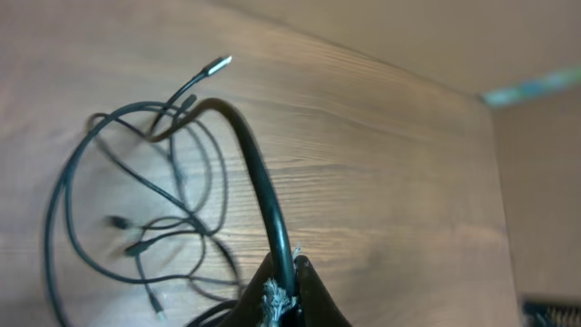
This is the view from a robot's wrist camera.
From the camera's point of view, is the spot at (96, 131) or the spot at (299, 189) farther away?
The spot at (299, 189)
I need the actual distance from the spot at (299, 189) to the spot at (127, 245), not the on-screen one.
About 26.9 cm
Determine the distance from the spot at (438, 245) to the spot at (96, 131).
About 69.9 cm
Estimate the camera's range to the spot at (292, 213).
About 49.7 cm
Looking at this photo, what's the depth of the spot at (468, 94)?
About 86.7 cm
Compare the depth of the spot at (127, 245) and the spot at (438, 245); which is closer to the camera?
The spot at (127, 245)
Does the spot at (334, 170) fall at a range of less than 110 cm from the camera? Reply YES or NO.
YES
